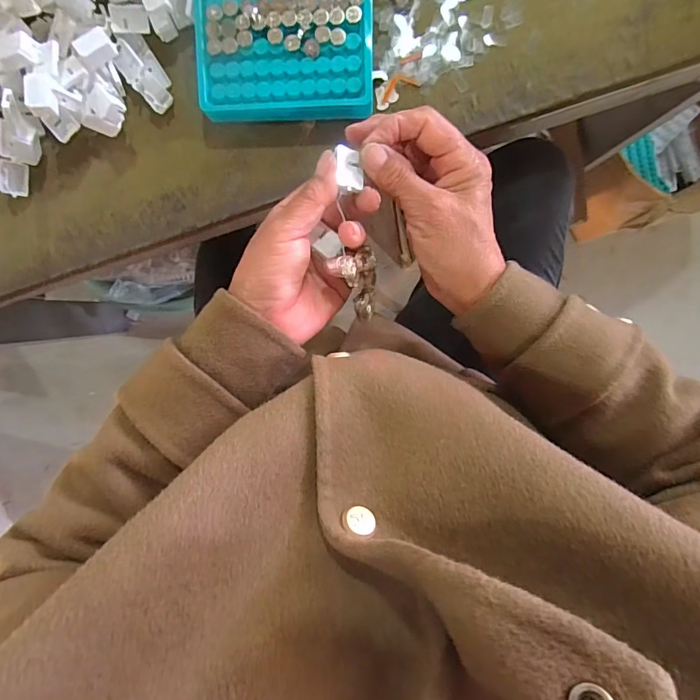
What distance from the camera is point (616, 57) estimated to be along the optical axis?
33.3 centimetres

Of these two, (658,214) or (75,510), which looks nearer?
(75,510)

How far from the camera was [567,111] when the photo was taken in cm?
45.3

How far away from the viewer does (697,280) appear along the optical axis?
3.831 ft

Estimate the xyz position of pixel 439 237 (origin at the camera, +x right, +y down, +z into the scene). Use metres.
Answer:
(0.054, -0.068, 0.264)

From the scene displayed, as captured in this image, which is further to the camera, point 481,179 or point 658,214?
point 658,214

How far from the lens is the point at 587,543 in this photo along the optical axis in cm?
16.2

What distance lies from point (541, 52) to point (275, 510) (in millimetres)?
379

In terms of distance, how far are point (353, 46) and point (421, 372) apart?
253mm

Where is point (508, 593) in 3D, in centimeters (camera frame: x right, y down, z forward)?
(4.5, 6.9, 12.3)

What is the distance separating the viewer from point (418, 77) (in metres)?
0.34

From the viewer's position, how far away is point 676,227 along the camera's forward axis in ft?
3.25

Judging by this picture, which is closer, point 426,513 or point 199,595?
point 199,595

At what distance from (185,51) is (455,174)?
0.810 ft

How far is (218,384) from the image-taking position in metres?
0.27

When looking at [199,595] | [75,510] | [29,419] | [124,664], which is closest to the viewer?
[124,664]

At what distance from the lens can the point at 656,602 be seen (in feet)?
0.49

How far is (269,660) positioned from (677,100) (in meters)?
0.69

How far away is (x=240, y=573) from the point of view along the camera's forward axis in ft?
0.60

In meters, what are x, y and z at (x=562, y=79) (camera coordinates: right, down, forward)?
(0.165, -0.210, 0.336)

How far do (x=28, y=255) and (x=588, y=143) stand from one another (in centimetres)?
76.9

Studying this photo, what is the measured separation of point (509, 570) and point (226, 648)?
0.377 feet

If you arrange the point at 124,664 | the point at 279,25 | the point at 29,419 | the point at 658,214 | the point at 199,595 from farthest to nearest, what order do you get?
the point at 29,419 > the point at 658,214 > the point at 279,25 > the point at 199,595 > the point at 124,664
